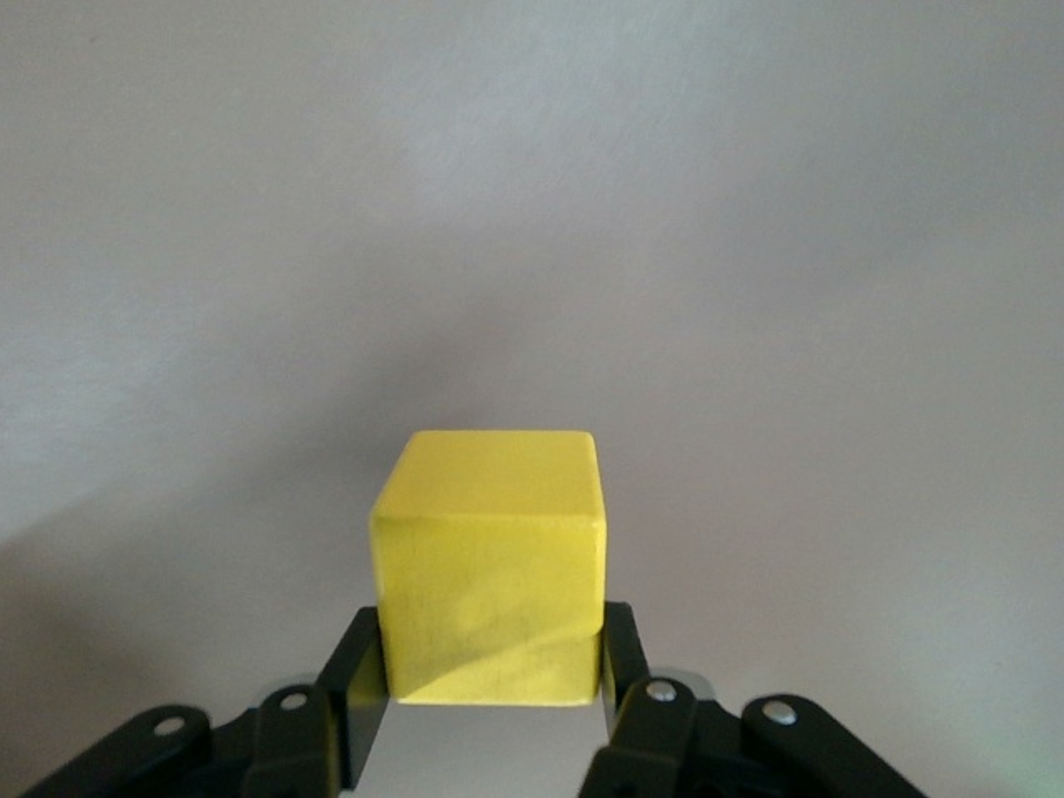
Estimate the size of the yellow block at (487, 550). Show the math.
Actual span ≈ 6.5 cm
Edges: (487, 431), (487, 704)
Span in the image = 704 - 431 = 273 px
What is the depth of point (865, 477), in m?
0.372
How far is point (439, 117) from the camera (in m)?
0.297
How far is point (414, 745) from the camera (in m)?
0.410
